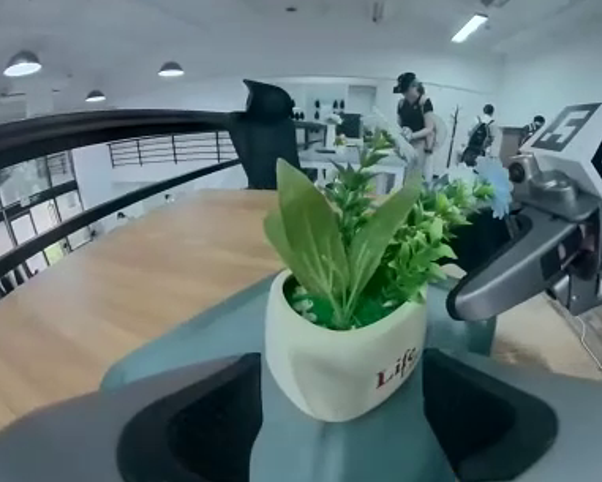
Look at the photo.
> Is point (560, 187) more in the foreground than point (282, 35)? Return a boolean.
true
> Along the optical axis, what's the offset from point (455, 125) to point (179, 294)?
approximately -4.01 m
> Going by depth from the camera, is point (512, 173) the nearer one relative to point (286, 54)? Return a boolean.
true
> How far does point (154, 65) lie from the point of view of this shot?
approximately 5.02 m
